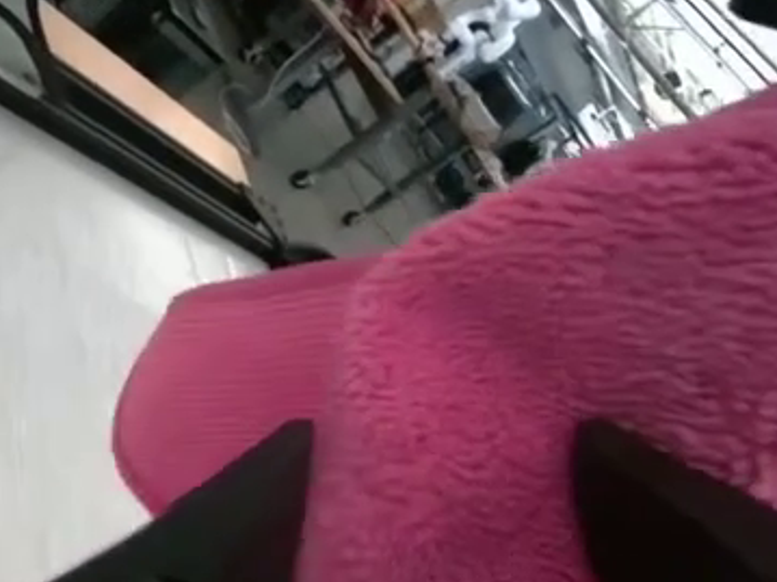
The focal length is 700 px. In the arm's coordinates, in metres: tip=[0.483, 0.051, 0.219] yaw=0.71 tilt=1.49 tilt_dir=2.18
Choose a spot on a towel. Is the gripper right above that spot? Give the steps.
Towel: pixel (440, 520)
Spot straight below the gripper: (446, 443)
Error right in the image ≈ 0.002 m
Error up in the image ≈ -0.013 m
Image right, in the arm's axes = (cos(yaw), sin(yaw)) = (cos(0.71), sin(0.71)) = (0.758, 0.652)
Image up, in the arm's axes = (-sin(yaw), cos(yaw)) = (-0.652, 0.758)
Move = error right × image right + error up × image up = 0.002 × (0.758, 0.652) + (-0.013) × (-0.652, 0.758) = (0.010, -0.009) m
New position = tip + move = (0.483, 0.051) + (0.010, -0.009) = (0.493, 0.042) m
Length of the move = √(0.010² + (-0.009)²) = 0.013 m
Lined up (within 0.02 m)? 0.013 < 0.02, so yes
